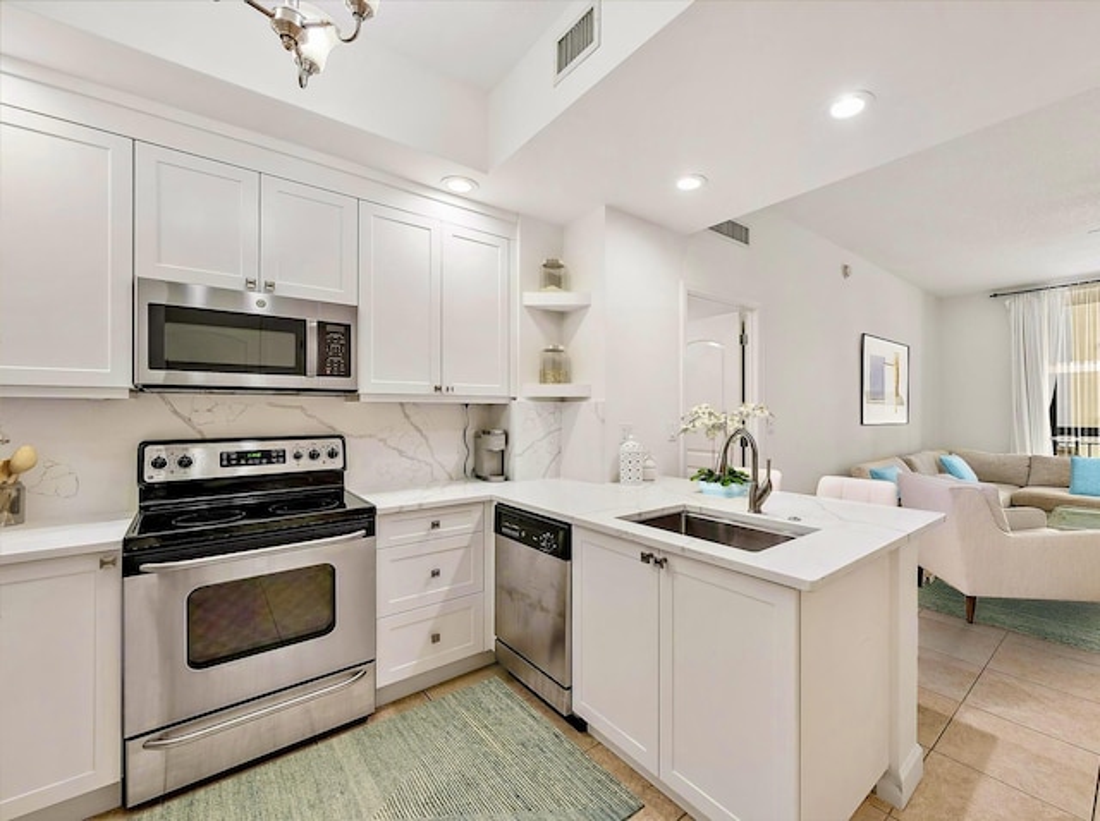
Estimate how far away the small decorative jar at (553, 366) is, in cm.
293.8
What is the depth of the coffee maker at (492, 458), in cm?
289.1
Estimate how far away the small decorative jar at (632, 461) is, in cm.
271.7
